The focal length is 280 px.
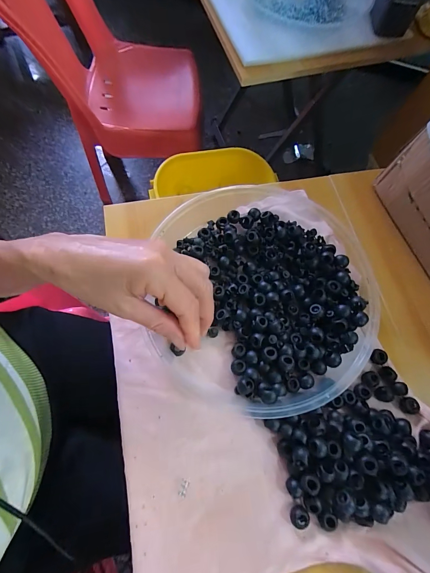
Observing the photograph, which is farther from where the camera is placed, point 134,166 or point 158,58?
point 134,166

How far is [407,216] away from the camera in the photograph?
1.080 feet

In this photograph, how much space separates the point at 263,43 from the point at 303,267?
1.535 ft

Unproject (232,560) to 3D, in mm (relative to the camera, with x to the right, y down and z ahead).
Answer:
(14, 224, 228)

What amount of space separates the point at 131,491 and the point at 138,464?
2.0 centimetres

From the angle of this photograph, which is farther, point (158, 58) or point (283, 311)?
point (158, 58)

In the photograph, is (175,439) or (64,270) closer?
(64,270)

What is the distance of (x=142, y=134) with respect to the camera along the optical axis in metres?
0.664

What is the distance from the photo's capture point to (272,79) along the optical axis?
45.7 centimetres

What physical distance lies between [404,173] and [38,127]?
3.989ft

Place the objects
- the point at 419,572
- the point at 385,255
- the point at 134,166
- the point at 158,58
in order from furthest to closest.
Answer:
the point at 134,166 > the point at 158,58 > the point at 385,255 > the point at 419,572

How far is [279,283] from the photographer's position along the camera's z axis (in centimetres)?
30.1

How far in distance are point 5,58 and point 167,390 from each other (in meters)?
1.562

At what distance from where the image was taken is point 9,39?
1.079m

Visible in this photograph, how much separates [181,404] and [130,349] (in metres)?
0.075

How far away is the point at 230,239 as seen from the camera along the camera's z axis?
308 millimetres

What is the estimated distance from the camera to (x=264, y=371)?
27.2 centimetres

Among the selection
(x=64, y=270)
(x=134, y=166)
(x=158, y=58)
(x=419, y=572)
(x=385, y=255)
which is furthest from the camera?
(x=134, y=166)

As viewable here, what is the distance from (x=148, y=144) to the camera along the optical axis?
26.65 inches

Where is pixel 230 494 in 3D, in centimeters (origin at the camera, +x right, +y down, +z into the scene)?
(1.3, 18.2, 24.5)

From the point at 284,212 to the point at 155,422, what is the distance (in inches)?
10.92

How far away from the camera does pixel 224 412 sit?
266 millimetres

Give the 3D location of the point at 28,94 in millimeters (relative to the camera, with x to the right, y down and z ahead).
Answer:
(-716, -738, 1070)
